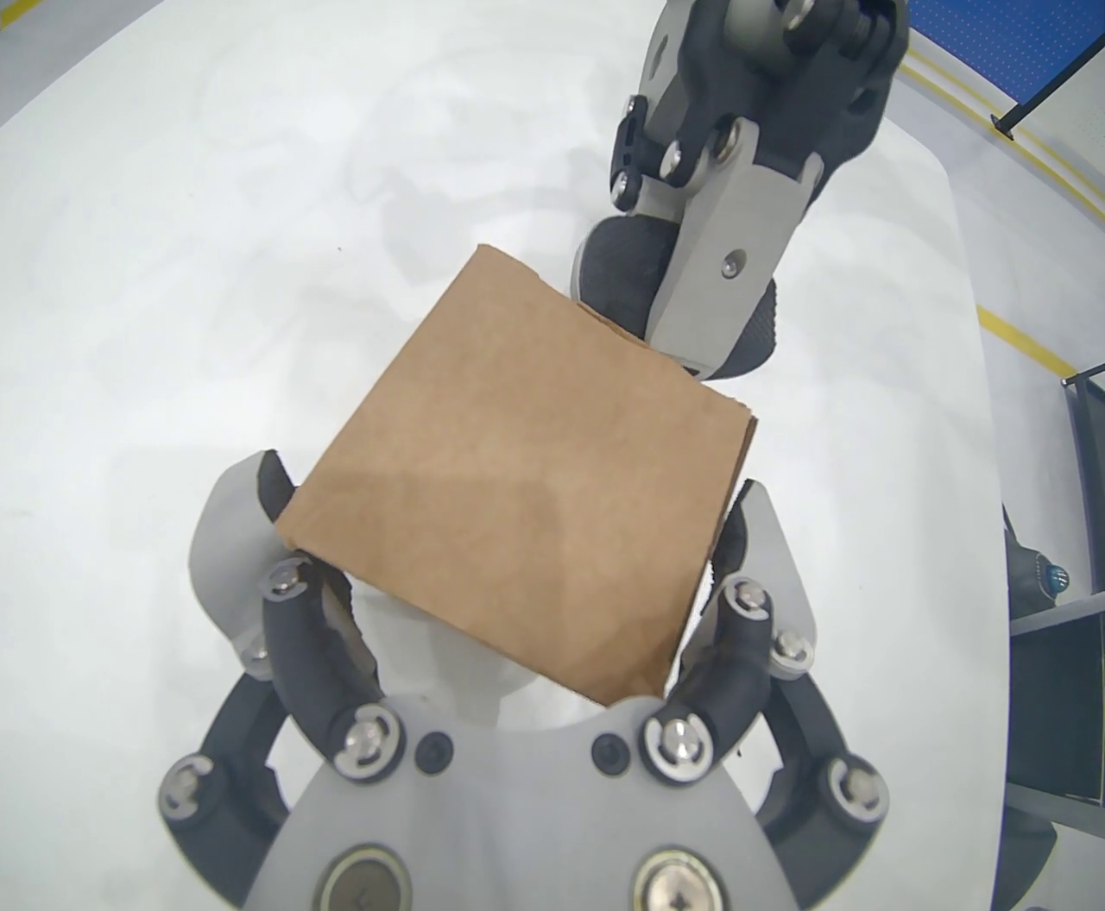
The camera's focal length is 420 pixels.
i wonder if the cardboard is wider than 200 mm
Format: JSON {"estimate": false}
Depth reading at the cardboard? In mm, please. Format: JSON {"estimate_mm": 91}
